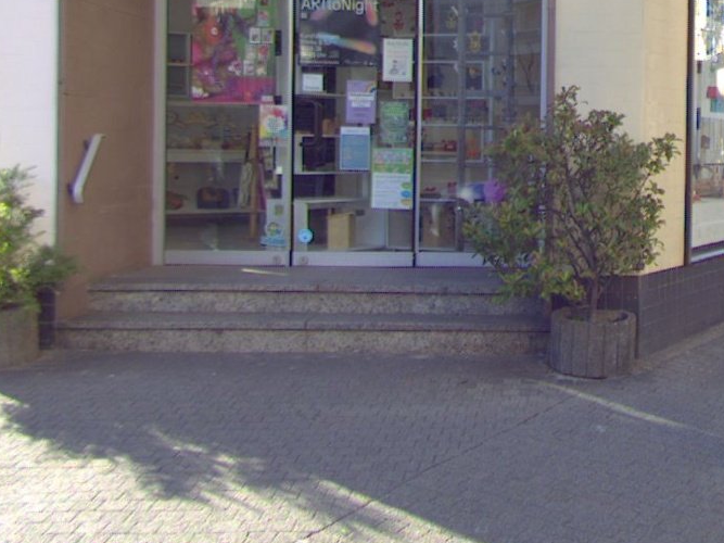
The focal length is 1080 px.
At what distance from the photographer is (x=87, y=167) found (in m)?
7.17

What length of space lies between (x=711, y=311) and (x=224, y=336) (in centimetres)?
328

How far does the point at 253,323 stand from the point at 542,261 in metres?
1.93

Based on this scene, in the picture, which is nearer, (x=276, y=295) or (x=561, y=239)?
(x=561, y=239)

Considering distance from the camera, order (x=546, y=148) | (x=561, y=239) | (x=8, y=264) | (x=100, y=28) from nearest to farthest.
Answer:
(x=546, y=148), (x=561, y=239), (x=8, y=264), (x=100, y=28)

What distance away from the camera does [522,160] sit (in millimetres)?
6046

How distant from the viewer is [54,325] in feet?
23.2

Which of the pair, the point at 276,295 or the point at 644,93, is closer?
the point at 644,93

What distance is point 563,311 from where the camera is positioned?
640 cm

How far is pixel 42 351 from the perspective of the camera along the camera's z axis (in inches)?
273

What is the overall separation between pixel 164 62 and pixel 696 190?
393cm

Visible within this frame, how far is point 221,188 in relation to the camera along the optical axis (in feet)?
39.4

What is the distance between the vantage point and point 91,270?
7367 millimetres

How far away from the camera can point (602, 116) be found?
5796 millimetres

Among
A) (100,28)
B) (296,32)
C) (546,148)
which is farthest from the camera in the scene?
(296,32)

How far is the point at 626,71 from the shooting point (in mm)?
6357

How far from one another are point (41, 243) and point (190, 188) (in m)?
5.21

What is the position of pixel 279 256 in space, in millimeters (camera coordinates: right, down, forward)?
(-557, -113, 8184)

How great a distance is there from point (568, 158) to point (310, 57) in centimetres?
236

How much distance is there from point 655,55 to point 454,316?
2.00 m

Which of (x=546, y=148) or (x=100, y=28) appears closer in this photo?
(x=546, y=148)

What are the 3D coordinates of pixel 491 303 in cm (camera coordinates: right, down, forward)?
(82, 20, 689)

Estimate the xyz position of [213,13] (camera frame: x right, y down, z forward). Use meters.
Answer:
(-1.04, -1.80, 8.12)
